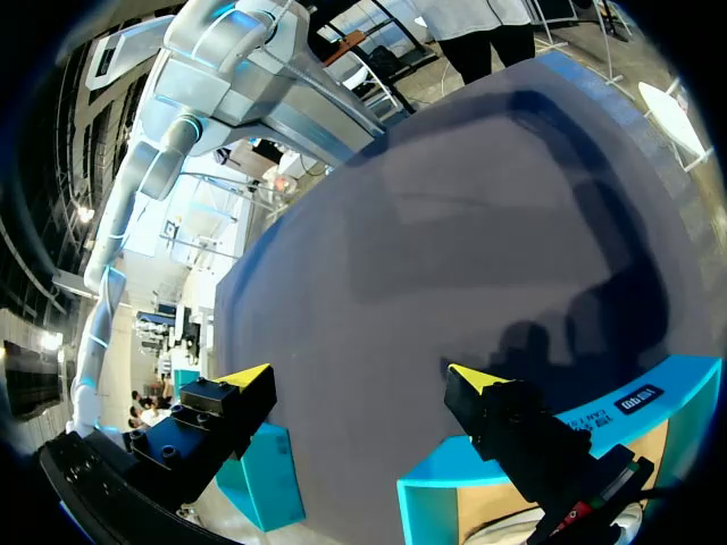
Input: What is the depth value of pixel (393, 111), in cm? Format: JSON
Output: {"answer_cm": 168.9}
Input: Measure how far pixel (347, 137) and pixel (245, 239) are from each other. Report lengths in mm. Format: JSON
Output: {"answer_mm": 2640}
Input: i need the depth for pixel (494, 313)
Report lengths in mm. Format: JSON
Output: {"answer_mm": 288}
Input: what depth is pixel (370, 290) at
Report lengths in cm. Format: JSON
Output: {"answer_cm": 43.6}
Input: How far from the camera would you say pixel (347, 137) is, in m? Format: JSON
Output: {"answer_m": 0.825}
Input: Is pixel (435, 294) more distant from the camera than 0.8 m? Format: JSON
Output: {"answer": false}
